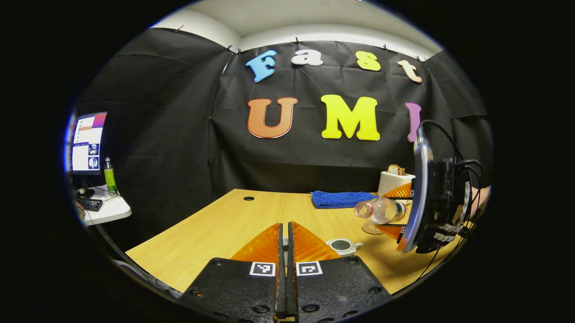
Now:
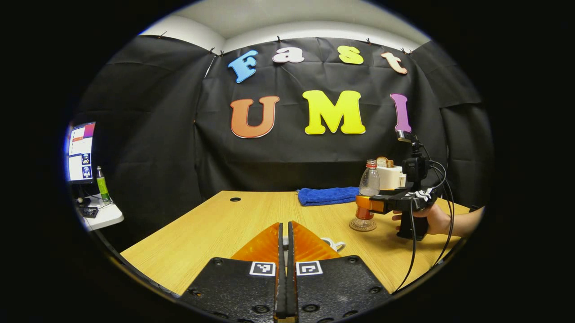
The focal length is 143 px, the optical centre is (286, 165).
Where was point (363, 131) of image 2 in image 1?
[377, 138]
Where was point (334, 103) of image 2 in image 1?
[351, 108]
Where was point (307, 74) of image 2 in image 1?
[325, 78]
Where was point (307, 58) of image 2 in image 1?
[326, 62]
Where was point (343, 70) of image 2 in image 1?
[361, 76]
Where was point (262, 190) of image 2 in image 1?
[275, 190]
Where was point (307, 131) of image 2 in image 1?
[324, 134]
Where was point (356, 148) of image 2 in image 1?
[370, 154]
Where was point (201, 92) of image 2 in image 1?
[217, 89]
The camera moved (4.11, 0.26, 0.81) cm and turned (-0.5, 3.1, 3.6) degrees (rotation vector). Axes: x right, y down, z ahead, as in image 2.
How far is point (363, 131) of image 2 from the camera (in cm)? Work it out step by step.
In image 1: (377, 138)
Lens distortion: too large to triangulate
Depth ≈ 73.1 cm
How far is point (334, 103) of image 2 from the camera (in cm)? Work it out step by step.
In image 1: (351, 108)
Lens distortion: too large to triangulate
Depth ≈ 74.9 cm
